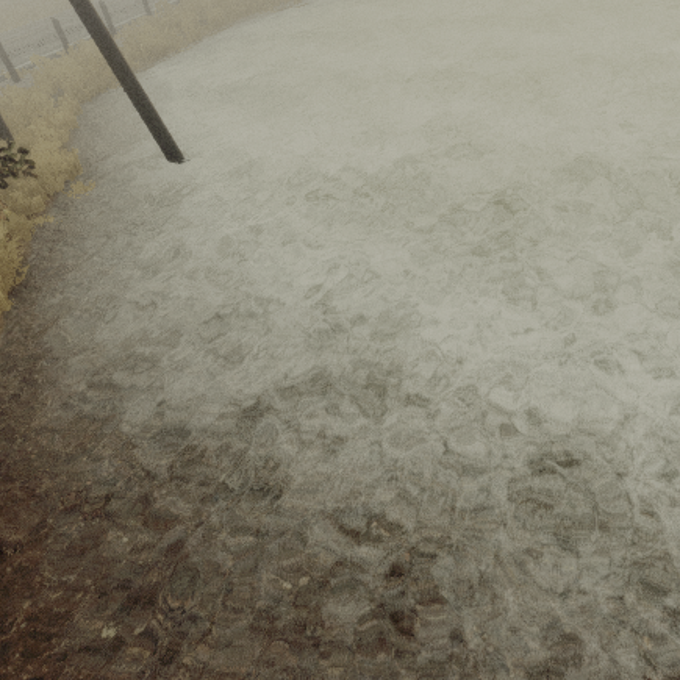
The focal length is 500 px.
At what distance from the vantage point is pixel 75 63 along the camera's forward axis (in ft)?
48.9

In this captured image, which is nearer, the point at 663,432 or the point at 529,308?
the point at 663,432

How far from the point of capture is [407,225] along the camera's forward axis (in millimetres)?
6515

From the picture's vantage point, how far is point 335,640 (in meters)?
2.71

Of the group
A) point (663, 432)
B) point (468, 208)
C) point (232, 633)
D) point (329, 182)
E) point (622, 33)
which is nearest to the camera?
point (232, 633)

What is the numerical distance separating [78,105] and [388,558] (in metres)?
13.3

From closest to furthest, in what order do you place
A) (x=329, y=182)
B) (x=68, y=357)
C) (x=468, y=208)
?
1. (x=68, y=357)
2. (x=468, y=208)
3. (x=329, y=182)

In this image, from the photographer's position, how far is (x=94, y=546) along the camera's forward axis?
3427mm

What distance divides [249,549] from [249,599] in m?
0.34

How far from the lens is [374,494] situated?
3.45m

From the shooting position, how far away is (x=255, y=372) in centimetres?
467

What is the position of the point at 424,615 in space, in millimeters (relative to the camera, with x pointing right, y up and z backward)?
(495, -1615, -2752)

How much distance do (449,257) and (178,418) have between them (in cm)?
344

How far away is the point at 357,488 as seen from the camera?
3.51m

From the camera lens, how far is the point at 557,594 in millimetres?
2738

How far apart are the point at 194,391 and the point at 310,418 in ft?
3.86

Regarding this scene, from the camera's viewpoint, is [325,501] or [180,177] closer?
[325,501]

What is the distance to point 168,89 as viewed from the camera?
13464 mm

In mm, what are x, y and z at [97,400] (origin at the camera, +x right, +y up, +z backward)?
(-2216, -583, -4639)

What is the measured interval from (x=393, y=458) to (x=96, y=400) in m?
2.83

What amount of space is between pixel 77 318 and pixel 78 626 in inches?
145

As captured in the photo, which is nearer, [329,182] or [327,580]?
[327,580]

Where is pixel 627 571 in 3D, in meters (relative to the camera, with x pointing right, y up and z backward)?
(1.72, -1.39, -2.79)
